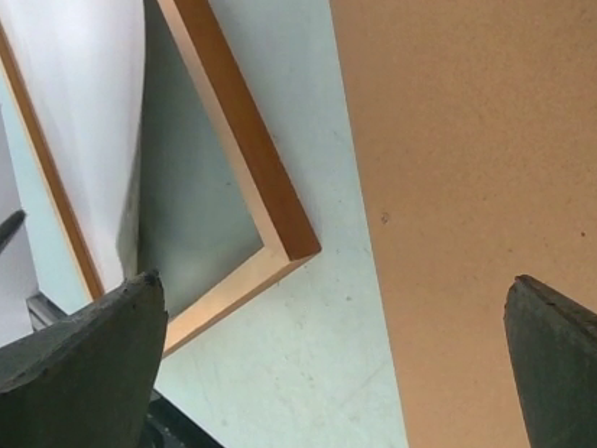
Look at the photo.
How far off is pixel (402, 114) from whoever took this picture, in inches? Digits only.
9.7
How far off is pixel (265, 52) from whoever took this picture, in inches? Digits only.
12.2
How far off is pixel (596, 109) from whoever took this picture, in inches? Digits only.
7.1
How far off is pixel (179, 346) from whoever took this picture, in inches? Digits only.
18.9
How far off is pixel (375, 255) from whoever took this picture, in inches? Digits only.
11.0
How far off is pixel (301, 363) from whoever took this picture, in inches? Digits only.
14.0
